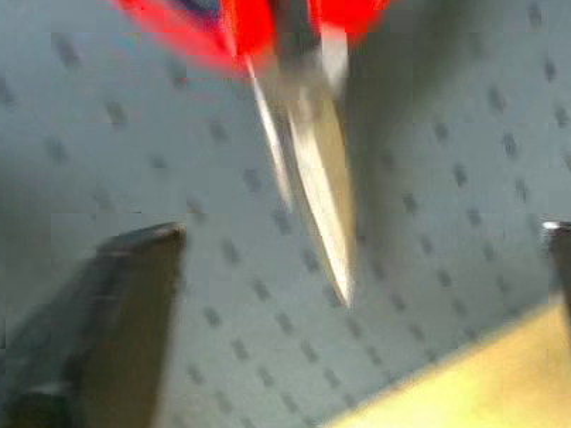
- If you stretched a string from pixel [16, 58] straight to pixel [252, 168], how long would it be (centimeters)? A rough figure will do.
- 8 cm.
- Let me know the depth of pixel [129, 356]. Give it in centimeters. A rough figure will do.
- 8 cm.
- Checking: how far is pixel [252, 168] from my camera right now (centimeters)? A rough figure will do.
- 21 cm.
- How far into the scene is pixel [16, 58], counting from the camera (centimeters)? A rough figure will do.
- 17 cm.
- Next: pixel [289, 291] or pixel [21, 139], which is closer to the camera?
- Pixel [21, 139].
